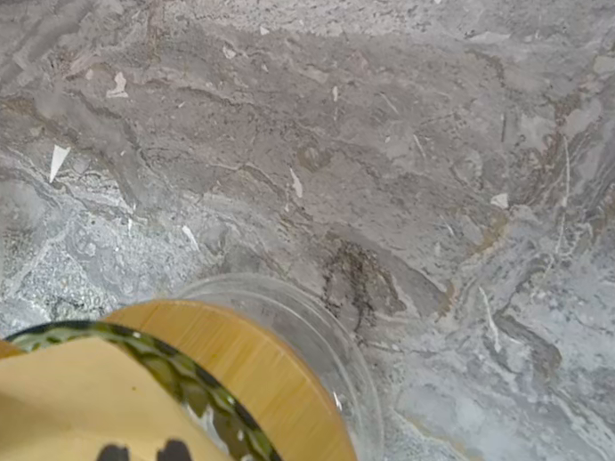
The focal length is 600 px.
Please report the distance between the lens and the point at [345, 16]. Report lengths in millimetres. 281 mm
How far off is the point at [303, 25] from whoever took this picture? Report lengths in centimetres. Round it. 28 cm
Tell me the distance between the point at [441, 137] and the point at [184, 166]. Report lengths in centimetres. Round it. 11 cm
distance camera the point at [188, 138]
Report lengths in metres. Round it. 0.29 m
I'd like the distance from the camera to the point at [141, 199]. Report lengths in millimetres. 287 mm
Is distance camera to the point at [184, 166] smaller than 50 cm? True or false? true
